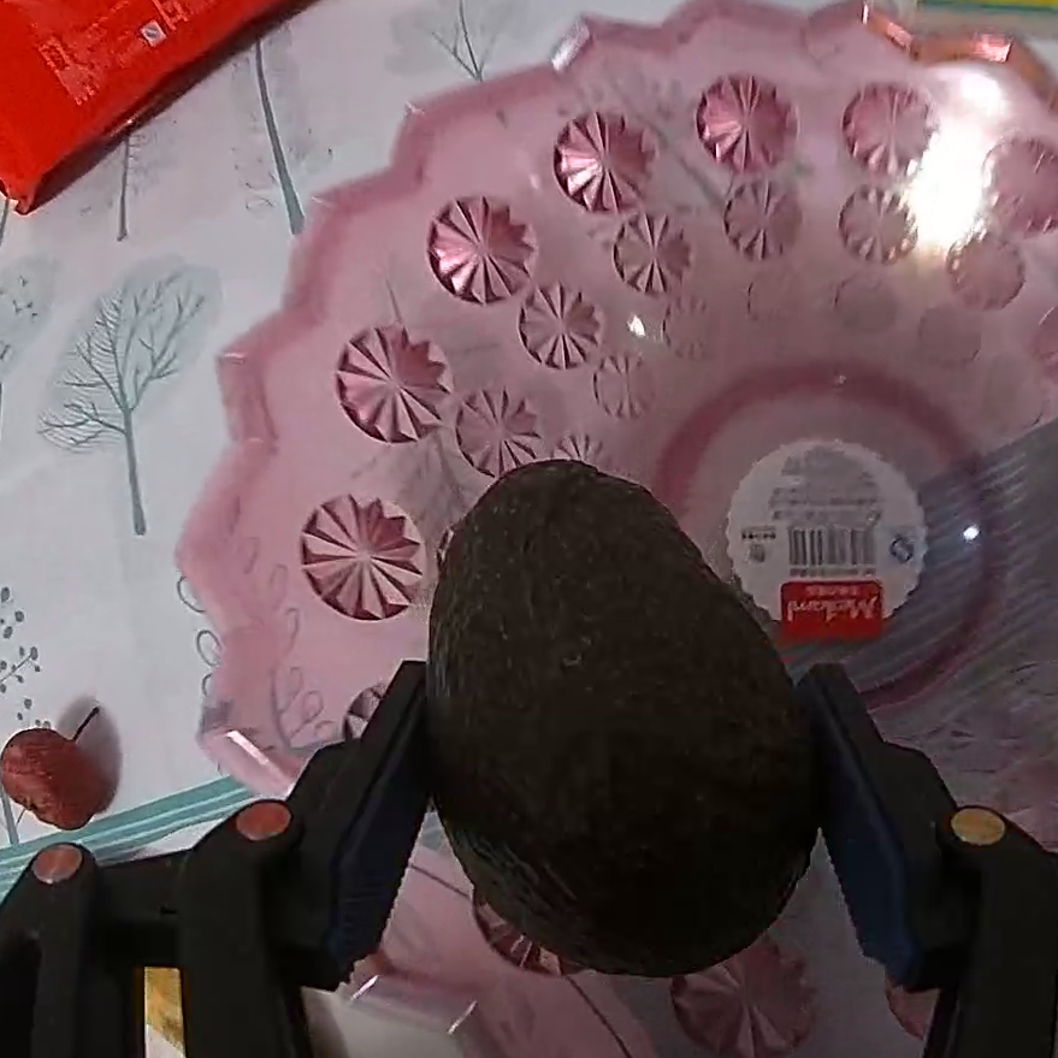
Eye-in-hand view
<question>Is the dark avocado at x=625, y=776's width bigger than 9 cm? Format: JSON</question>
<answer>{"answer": false}</answer>
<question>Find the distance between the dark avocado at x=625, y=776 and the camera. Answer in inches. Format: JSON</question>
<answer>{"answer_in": 3.2}</answer>
